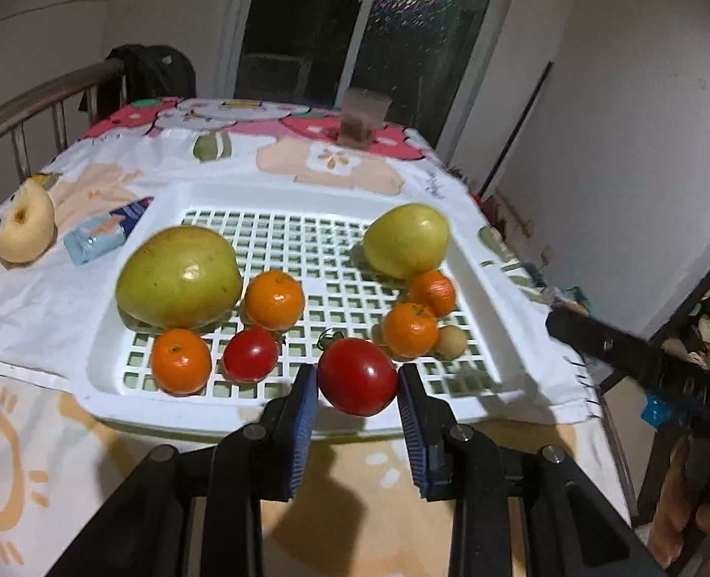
For this image, determine the depth of the cup seen at [362, 117]. (in cm) Tell me briefly.

Estimated at 50.4 centimetres.

Compute the depth of the pear seen at [406, 240] in camera coordinates. (in cm) Answer in a sentence.

It's roughly 23.8 centimetres from the lens.

Find the difference in distance from the camera, the snack packet seen at [107, 230] versus the large green fruit seen at [179, 277]. (in cm) Answer in a sentence.

The snack packet seen at [107, 230] is farther by 7.1 centimetres.

Okay, the spot at [268, 177] versus the spot at [363, 87]: which one's closer to the camera? Tell me briefly.

The spot at [268, 177].

Taking 11 centimetres as the threshold, is the spot at [275, 300] beyond it from the camera? True or false?

true

